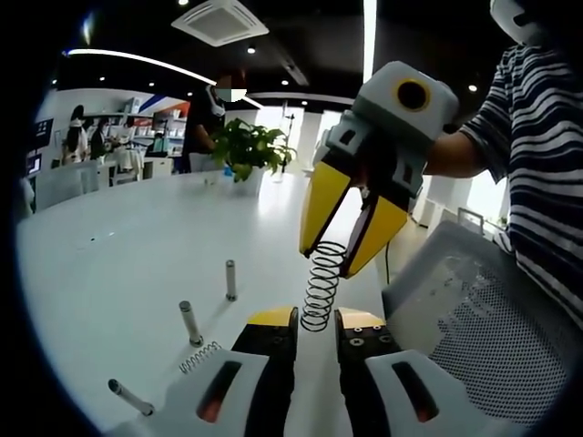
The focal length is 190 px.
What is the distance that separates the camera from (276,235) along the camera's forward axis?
45.9 centimetres

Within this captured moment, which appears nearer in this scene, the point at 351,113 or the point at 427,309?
the point at 351,113

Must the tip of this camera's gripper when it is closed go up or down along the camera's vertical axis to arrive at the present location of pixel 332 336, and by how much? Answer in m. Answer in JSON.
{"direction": "down", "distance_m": 0.076}

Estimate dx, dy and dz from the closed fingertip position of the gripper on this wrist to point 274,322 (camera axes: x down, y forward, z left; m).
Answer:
(-0.009, -0.029, 0.020)

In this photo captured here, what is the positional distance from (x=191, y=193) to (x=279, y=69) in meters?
3.40

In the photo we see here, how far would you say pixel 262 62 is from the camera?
8.050ft

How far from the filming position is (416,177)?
12.3 centimetres

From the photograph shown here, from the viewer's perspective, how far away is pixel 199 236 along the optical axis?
37.1 cm

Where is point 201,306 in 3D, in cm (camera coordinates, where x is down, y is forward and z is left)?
(10.3, 20.0, 13.2)

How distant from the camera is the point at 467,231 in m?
0.21

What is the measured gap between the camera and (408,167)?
0.13 metres

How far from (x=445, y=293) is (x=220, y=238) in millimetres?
417

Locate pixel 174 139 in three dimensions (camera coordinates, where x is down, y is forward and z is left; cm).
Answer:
(-193.1, 333.1, 302.3)

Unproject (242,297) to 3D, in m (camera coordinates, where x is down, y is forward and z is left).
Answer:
(0.099, 0.238, 0.087)

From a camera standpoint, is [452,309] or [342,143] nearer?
[342,143]

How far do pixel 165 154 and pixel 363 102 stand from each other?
410.5 centimetres

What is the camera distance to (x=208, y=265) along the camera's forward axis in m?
0.28

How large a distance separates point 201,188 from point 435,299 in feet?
2.92

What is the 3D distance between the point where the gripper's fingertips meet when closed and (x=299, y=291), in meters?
0.17

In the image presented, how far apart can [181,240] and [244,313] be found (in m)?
0.23

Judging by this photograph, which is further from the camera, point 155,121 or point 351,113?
point 155,121

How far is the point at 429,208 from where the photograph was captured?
3.55 metres

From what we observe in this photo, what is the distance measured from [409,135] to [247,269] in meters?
0.29

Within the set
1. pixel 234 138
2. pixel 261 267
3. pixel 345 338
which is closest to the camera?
pixel 345 338

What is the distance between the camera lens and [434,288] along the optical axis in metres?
0.22

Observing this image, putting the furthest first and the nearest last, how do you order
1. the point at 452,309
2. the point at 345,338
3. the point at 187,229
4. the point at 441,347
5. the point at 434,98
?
1. the point at 187,229
2. the point at 452,309
3. the point at 441,347
4. the point at 434,98
5. the point at 345,338

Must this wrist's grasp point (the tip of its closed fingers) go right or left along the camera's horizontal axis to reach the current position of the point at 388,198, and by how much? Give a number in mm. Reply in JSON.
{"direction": "right", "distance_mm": 43}
